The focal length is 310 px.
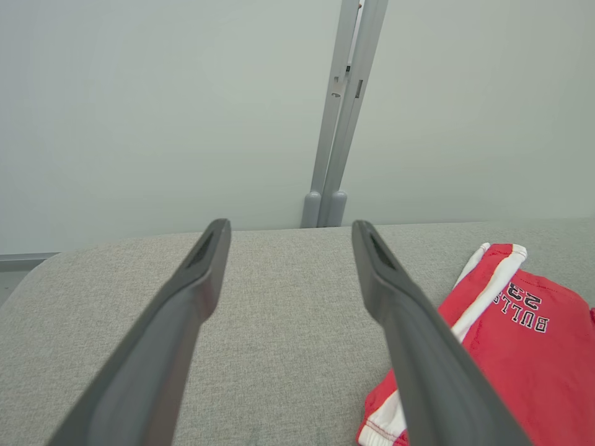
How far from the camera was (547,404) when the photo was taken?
0.773ft

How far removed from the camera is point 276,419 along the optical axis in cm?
24.0

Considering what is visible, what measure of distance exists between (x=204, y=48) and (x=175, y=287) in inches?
20.97

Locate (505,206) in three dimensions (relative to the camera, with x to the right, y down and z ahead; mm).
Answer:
(589, -47, 878)

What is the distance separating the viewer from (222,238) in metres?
0.10

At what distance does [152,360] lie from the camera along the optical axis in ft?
0.20

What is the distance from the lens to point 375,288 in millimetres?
84

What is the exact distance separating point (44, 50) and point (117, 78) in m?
0.11

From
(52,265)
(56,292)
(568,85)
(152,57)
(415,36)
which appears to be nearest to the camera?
(56,292)

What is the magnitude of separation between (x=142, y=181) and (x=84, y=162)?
0.11 m

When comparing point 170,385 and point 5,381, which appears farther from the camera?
point 5,381

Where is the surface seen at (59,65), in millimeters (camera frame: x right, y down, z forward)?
(-394, -262, 459)

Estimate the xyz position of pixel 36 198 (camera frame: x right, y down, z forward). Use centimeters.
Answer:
(-55.4, -5.1, 59.7)

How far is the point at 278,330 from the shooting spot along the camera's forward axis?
298 millimetres

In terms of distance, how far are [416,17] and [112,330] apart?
2.129 ft

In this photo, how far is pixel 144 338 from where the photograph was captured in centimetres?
6.3

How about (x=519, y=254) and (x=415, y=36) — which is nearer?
(x=519, y=254)

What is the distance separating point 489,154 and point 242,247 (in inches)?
26.49

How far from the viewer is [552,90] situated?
661 mm

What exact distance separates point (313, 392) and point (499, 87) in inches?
27.58

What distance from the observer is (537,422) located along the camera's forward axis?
225 millimetres

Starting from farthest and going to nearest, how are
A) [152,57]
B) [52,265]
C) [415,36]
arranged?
1. [415,36]
2. [152,57]
3. [52,265]

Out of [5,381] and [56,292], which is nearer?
[5,381]
